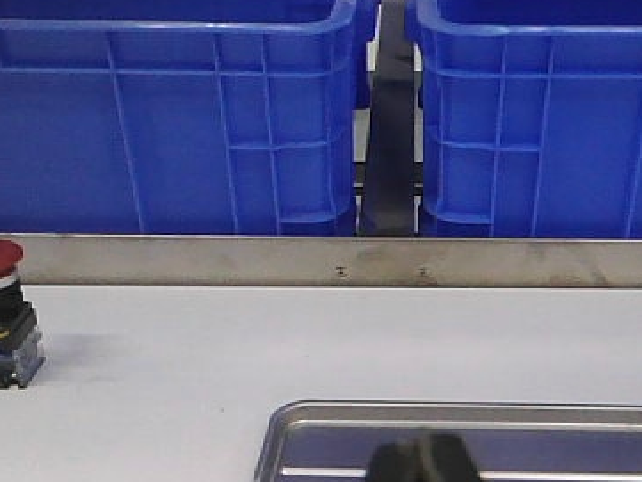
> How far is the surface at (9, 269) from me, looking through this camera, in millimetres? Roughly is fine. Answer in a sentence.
The distance between the lens and the surface at (9, 269) is 485 mm.
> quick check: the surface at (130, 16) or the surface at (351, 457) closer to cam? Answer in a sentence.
Of the surface at (130, 16) and the surface at (351, 457), the shallower in depth is the surface at (351, 457).
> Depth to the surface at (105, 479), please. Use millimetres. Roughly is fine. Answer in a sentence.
The z-distance from the camera to the surface at (105, 479) is 427 mm.
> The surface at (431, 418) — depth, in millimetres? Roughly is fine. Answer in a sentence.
The camera is separated from the surface at (431, 418) by 452 mm.
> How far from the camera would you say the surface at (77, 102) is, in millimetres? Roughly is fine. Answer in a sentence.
From the lens, the surface at (77, 102) is about 572 mm away.
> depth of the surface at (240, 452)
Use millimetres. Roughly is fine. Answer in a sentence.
Measured from the camera, the surface at (240, 452) is 441 mm away.
